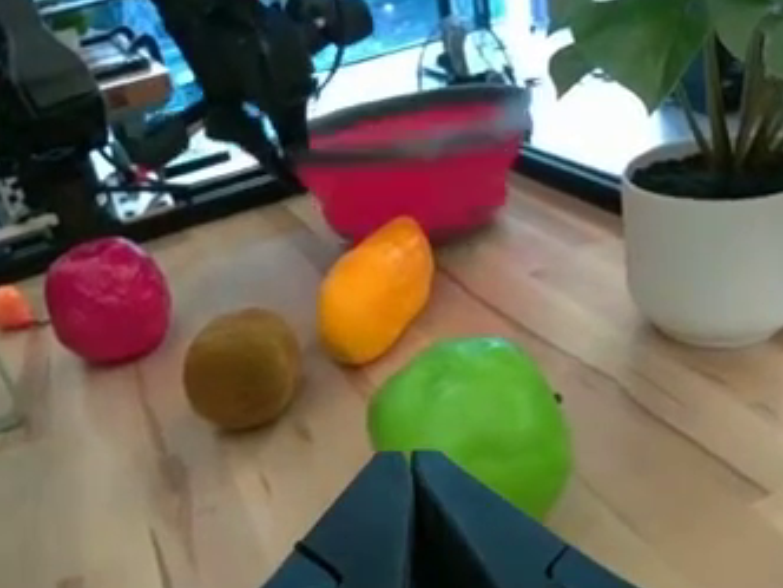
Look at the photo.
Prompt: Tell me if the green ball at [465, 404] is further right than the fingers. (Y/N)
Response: Y

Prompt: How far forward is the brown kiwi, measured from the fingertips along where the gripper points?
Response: 25.6 centimeters

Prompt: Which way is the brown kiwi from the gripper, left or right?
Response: left

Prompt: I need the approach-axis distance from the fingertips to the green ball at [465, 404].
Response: 15.1 centimeters

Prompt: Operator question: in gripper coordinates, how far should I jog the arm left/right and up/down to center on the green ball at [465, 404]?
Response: right by 3.0 centimeters, down by 5.3 centimeters

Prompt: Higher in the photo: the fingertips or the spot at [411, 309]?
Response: the spot at [411, 309]

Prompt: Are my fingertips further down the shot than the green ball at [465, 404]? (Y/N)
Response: Y

